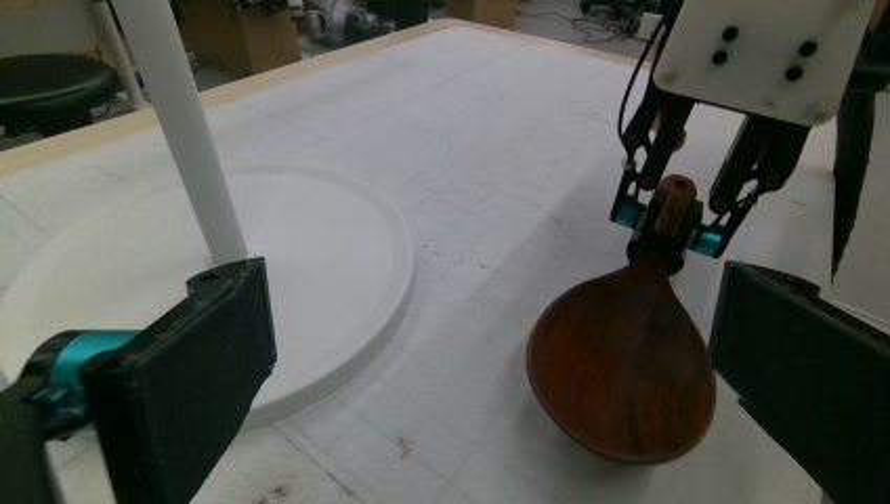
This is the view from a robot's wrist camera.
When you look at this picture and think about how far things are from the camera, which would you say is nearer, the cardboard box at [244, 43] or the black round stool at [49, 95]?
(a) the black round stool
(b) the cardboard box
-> a
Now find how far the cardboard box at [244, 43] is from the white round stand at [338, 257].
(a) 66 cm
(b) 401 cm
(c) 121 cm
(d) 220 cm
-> d
